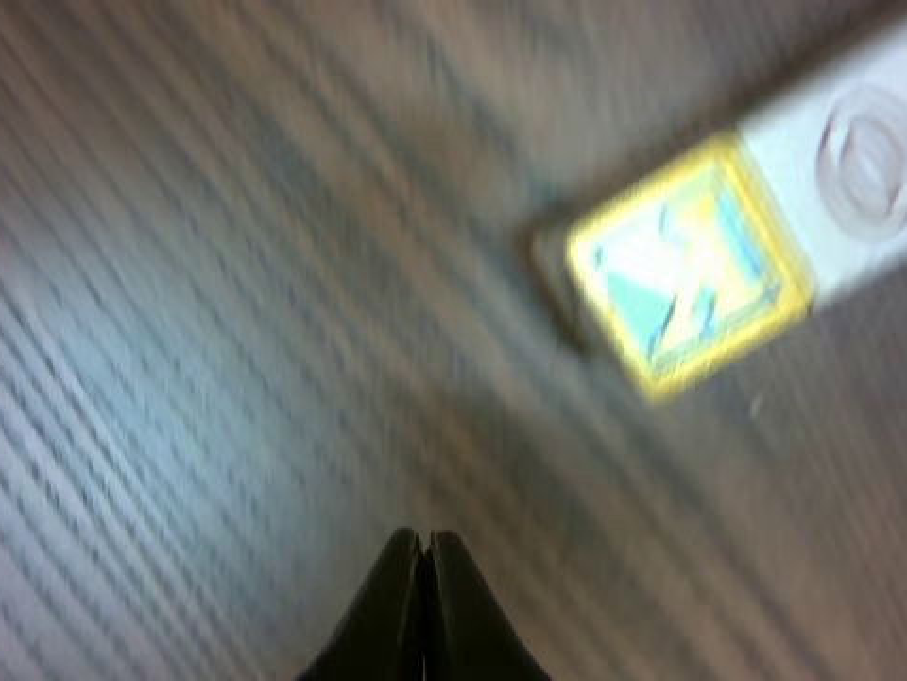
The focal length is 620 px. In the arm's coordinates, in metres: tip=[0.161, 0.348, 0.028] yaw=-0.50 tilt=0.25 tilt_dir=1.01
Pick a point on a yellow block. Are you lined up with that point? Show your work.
Yellow block: pixel (684, 261)
Spot straight below the gripper: (418, 469)
Gap right in the picture ≈ 0.040 m
Gap up in the picture ≈ 0.046 m
Picture right, in the arm's axes = (cos(yaw), sin(yaw)) = (cos(-0.50), sin(-0.50)) = (0.878, -0.479)
Picture up, in the arm's axes = (-sin(yaw), cos(yaw)) = (0.479, 0.878)
Move = gap right · picture right + gap up · picture up = 0.040 · (0.878, -0.479) + 0.046 · (0.479, 0.878) = (0.057, 0.021) m
New position = tip + move = (0.161, 0.348) + (0.057, 0.021) = (0.218, 0.369) m
Length of the move = √(0.057² + 0.021²) = 0.061 m
Lined up (within 0.02 m)? 0.061 ≥ 0.02, so no
